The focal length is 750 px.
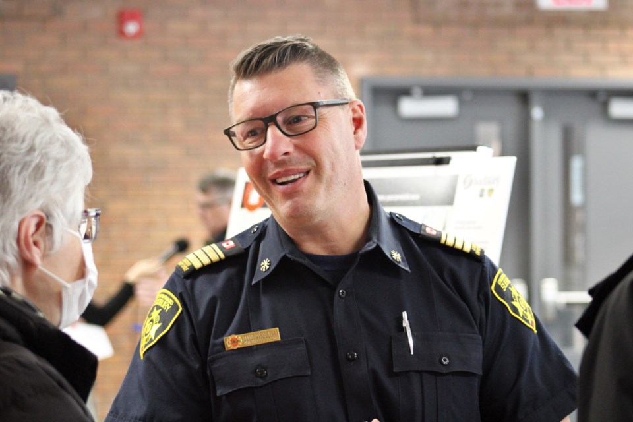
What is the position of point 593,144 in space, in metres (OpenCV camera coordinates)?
(2.06, -0.49, 5.57)

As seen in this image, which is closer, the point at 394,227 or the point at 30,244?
the point at 30,244

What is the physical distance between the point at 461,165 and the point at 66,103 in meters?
3.66

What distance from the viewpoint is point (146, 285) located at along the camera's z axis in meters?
4.48

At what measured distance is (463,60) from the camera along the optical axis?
213 inches

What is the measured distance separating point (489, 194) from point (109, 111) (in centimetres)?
362

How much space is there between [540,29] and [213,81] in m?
2.39

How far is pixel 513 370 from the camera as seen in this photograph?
1.77 meters

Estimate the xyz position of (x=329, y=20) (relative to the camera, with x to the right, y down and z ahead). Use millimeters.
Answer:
(91, -1356, 5328)

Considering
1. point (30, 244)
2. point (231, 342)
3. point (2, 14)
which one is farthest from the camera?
point (2, 14)

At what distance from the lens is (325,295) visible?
1746mm

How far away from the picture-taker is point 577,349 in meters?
5.39

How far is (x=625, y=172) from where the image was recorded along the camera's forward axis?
5.55m

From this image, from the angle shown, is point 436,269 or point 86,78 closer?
point 436,269

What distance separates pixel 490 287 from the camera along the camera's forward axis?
1.81 meters

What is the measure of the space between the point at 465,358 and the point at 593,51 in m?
4.42

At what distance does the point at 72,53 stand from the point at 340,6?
1.89 metres

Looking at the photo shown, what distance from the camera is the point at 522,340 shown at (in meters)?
1.78

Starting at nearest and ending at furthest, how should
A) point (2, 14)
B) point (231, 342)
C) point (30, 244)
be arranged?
point (30, 244), point (231, 342), point (2, 14)

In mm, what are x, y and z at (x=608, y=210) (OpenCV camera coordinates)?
(2137, -2, 5492)

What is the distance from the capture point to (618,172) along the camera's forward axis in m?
5.54

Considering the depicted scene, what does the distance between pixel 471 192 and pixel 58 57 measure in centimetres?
381

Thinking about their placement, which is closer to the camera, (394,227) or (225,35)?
(394,227)
